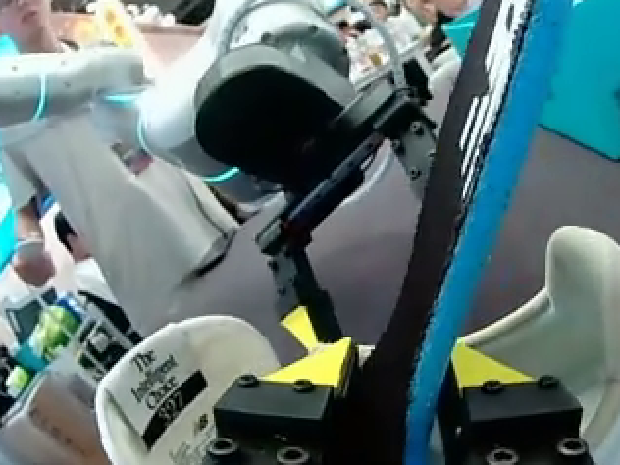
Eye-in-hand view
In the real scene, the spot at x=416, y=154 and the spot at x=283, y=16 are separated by 16cm, point to point.
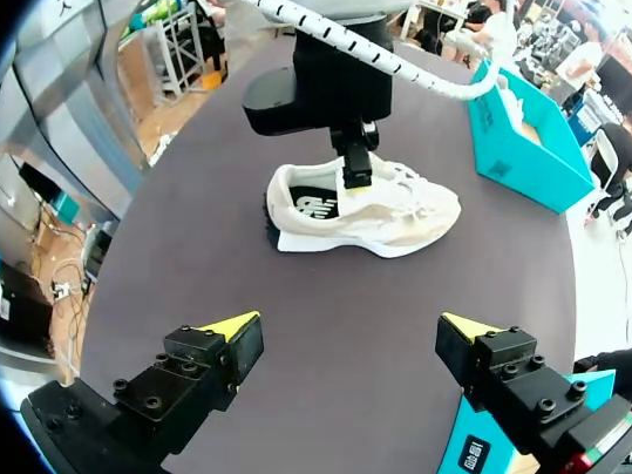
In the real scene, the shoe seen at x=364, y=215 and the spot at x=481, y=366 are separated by 23cm, point to point.
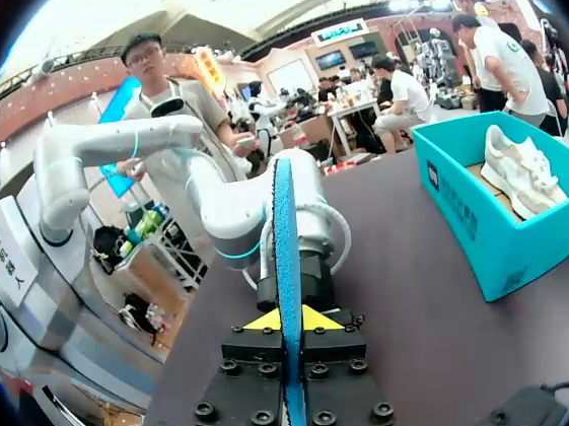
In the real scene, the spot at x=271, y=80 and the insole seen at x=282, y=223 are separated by 808cm, point to point.
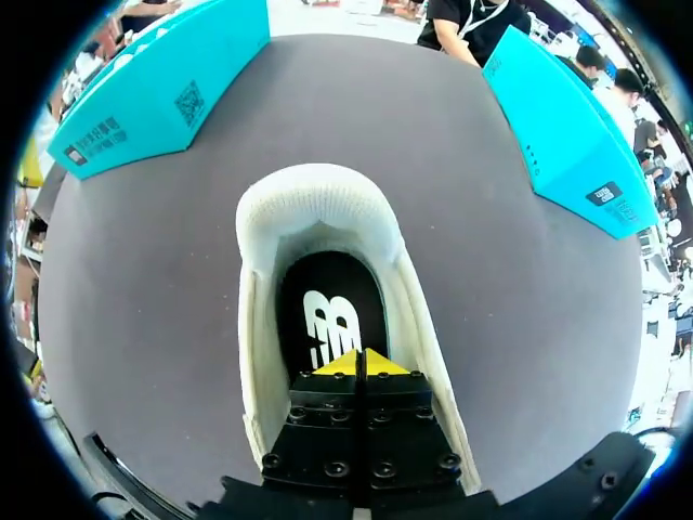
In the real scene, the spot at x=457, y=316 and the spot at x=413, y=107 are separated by 23cm, point to point.
